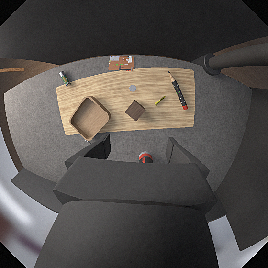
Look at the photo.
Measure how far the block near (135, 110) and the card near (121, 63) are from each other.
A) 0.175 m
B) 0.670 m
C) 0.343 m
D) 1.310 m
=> A
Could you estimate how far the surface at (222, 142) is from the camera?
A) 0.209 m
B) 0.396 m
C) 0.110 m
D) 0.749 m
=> B
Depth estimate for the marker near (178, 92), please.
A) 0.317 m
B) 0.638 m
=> A
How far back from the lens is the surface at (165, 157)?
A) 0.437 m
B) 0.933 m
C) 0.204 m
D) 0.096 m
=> A
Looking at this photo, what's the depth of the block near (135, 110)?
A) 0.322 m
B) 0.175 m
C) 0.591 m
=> A
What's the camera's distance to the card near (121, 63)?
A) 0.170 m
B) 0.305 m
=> B
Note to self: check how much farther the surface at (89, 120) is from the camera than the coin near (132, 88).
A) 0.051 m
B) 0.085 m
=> A
